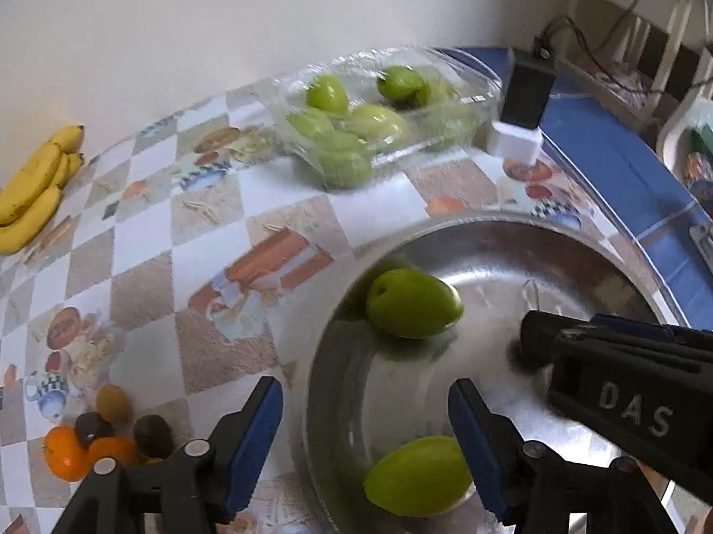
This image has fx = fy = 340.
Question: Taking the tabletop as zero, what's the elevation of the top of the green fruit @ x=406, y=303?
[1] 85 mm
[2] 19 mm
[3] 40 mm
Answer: 3

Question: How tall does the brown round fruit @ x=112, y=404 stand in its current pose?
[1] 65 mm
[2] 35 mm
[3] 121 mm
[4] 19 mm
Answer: 4

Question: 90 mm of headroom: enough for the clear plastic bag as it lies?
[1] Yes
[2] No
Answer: 1

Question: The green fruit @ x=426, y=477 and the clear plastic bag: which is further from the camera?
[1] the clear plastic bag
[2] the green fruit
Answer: 1

